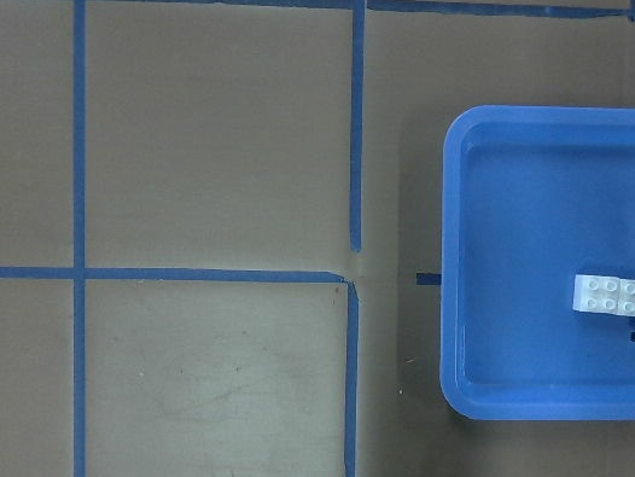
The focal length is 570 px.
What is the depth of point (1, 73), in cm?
46.2
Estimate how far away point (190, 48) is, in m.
0.47
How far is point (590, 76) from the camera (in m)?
0.48
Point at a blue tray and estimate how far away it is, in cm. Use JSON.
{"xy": [557, 193], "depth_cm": 49.3}
